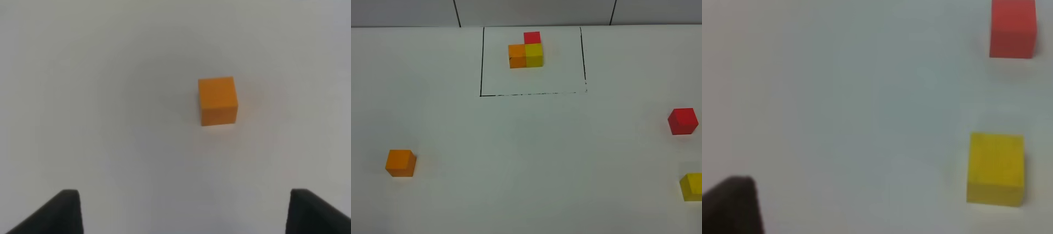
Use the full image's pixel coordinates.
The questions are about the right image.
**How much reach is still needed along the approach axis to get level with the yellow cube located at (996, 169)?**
The yellow cube located at (996, 169) is 19.3 cm ahead.

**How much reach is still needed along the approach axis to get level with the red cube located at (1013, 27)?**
The red cube located at (1013, 27) is 31.2 cm ahead.

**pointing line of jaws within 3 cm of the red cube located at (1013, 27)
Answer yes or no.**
no

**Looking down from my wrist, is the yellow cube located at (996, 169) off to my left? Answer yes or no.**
no

